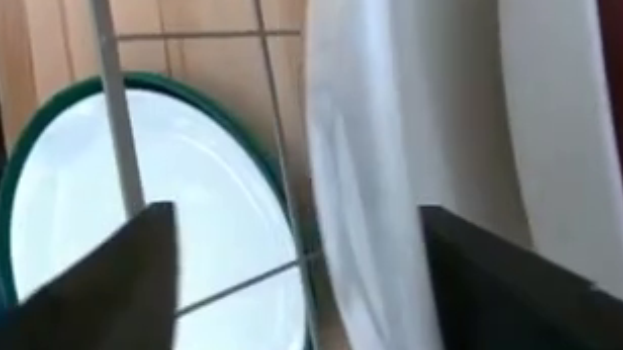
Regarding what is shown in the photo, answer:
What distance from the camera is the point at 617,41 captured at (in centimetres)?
14.0

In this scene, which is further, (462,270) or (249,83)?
(249,83)

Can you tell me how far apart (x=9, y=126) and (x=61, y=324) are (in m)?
0.49

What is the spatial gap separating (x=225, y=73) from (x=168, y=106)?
0.04 meters

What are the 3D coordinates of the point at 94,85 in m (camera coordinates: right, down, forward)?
(-0.139, -0.057, 0.403)

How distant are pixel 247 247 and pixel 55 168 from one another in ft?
0.49

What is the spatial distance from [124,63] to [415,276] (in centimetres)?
37.3

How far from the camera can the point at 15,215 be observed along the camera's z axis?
0.43 metres

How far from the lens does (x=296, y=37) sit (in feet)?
1.20

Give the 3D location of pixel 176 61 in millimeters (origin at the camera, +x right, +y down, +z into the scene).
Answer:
(-86, -72, 408)

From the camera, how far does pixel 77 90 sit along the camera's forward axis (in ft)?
1.34

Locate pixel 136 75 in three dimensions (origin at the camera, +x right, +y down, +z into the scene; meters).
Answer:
(-0.105, -0.059, 0.380)

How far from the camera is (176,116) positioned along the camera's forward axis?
0.38 metres

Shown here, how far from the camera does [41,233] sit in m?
0.43

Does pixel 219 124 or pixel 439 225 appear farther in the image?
pixel 219 124

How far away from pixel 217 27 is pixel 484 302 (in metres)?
0.33

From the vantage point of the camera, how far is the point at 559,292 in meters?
0.08

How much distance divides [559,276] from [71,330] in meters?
0.06

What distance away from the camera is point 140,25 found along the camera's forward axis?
0.42 meters

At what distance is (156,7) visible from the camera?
16.09 inches
